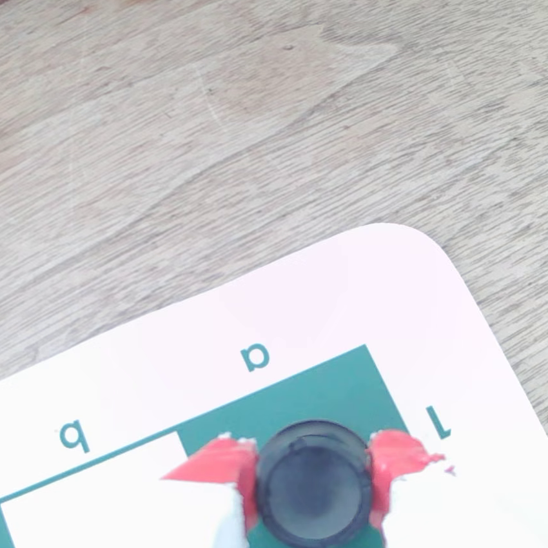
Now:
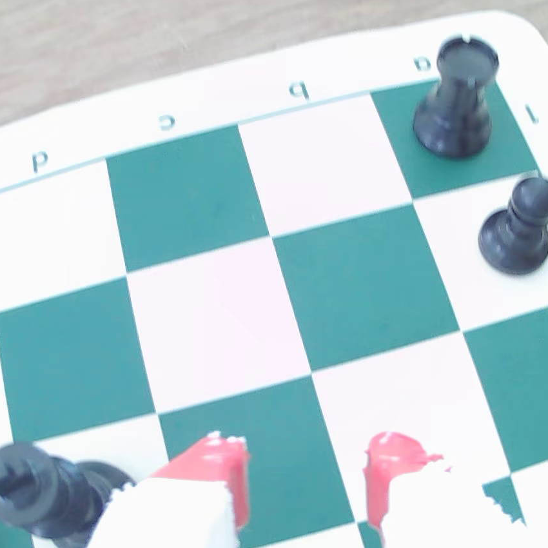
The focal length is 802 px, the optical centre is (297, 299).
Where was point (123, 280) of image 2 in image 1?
out of view
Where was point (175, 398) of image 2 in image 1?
out of view
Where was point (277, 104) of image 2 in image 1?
[48, 465]
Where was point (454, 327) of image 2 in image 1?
out of view
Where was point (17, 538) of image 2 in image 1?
out of view
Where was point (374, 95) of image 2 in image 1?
[183, 430]
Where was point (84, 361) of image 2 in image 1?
out of view
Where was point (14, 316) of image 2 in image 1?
out of view
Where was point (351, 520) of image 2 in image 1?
out of view
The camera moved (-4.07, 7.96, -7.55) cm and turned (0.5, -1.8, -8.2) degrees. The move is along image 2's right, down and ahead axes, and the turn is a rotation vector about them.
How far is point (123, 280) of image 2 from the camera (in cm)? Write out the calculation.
Same point in image 1: out of view, so can't triangulate
Estimated depth ≈ 19.7 cm
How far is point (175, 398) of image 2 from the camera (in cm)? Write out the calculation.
Same point in image 1: out of view, so can't triangulate
Estimated depth ≈ 18.5 cm
